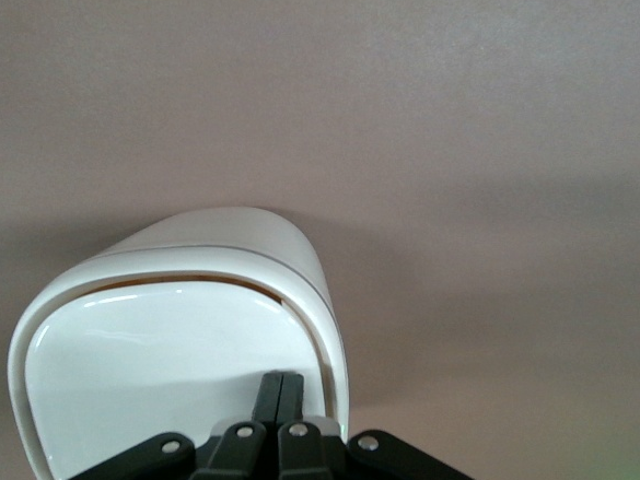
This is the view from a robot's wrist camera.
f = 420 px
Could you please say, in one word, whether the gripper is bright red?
No

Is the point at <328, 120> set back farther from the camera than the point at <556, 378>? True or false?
False

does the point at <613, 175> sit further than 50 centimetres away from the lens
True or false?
False

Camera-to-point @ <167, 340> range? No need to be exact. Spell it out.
Fourteen centimetres

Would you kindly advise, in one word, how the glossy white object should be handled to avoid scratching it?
Gently

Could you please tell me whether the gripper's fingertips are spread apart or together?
The gripper's fingertips are together, so it looks closed.

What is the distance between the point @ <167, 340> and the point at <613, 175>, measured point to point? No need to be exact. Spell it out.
Twenty-nine centimetres

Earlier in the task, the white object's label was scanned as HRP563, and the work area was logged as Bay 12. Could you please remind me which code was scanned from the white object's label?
It was HRP563.

